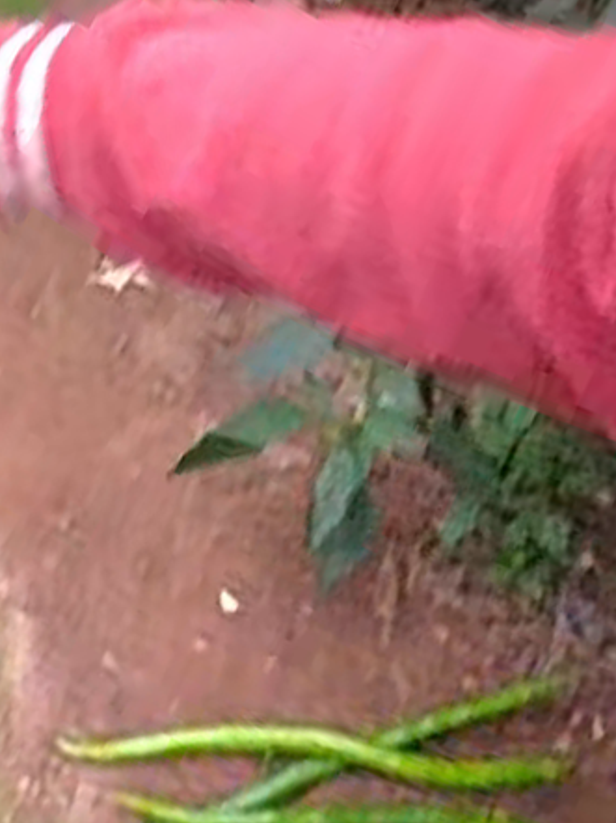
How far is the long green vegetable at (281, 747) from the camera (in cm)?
83.8
